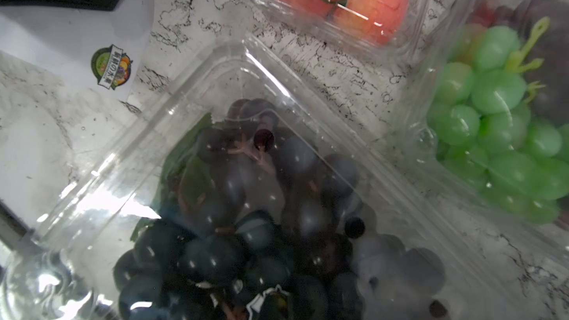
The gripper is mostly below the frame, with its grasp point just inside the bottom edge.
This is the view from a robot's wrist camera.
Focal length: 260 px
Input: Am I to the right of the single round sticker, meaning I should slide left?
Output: yes
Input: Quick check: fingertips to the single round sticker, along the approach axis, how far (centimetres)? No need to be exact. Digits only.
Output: 11
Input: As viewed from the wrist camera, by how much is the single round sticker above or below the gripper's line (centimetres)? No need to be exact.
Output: up 6
